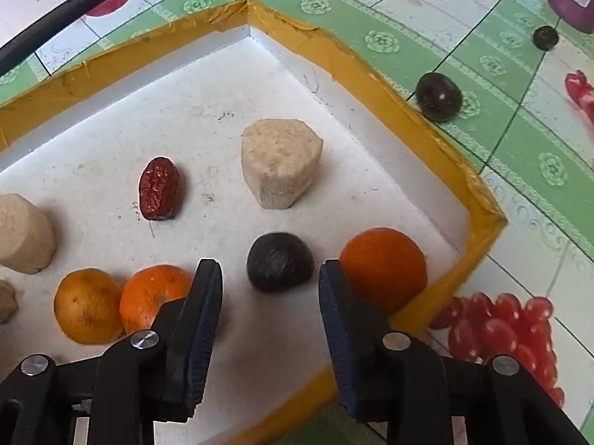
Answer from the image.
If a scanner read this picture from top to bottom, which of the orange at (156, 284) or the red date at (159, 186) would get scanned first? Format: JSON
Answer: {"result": "the red date"}
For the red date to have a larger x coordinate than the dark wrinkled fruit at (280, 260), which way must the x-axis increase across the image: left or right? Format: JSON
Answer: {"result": "left"}
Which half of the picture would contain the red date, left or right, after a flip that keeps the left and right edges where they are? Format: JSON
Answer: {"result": "left"}
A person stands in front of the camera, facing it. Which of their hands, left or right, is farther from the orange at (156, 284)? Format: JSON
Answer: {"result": "left"}
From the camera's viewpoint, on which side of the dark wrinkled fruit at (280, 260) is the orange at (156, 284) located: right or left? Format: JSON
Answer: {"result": "left"}
